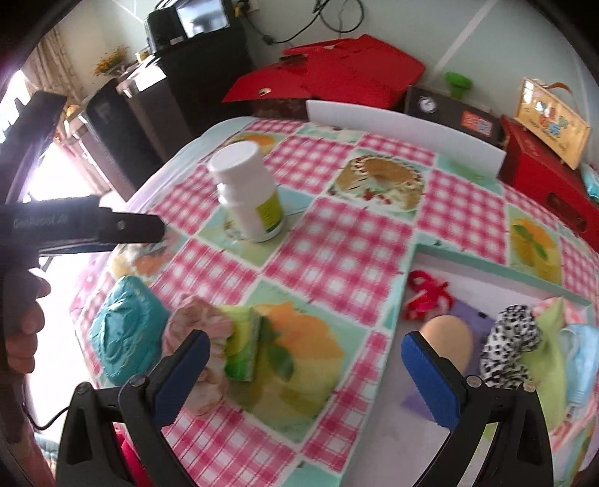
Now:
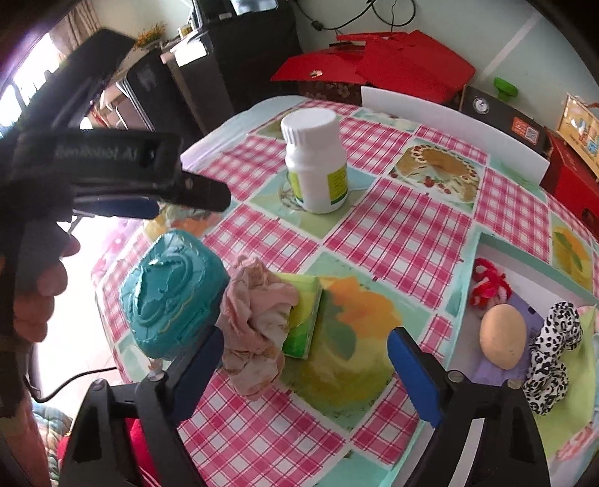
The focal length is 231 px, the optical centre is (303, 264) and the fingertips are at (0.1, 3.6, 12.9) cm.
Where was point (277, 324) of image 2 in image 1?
[213, 354]
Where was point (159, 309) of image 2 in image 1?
[119, 348]
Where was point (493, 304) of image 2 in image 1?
[433, 315]
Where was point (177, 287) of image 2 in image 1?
[130, 330]
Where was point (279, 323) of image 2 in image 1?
[214, 353]
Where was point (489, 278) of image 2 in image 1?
[427, 290]
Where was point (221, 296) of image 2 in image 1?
[162, 336]
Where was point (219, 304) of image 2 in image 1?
[161, 342]
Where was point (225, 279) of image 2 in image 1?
[165, 320]
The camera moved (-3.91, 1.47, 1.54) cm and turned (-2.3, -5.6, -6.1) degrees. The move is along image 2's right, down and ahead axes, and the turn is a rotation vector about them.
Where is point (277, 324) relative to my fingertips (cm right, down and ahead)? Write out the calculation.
Match in image 1: (213, 354)
Lens distortion: too large to triangulate
Estimated depth: about 13.9 cm
Right of the camera = (x - centre x) * depth / focal length = (277 - 303) * 13.9 / 231 = -1.6 cm
Down from the camera = (y - centre y) * depth / focal length = (324 - 264) * 13.9 / 231 = 3.6 cm
From the fingertips = (right, down, depth) - fingertips = (-1.6, 3.6, 13.9) - (0.1, 3.6, 12.9) = (-1.7, 0.0, 1.0) cm
Would closing now pinch that exact spot? maybe
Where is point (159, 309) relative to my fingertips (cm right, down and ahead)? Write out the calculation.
Match in image 1: (119, 348)
Lens distortion: too large to triangulate
Estimated depth: about 11.6 cm
Right of the camera: about -8.6 cm
Down from the camera: about 2.7 cm
From the fingertips = (right, down, depth) - fingertips = (-8.6, 2.7, 11.6) - (0.1, 3.6, 12.9) = (-8.7, -0.9, -1.3) cm
Would closing now pinch that exact spot? no
